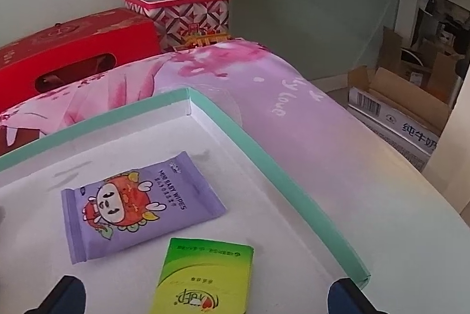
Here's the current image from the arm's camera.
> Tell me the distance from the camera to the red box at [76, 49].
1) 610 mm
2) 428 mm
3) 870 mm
2)
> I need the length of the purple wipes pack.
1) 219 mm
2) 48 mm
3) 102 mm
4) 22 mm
3)
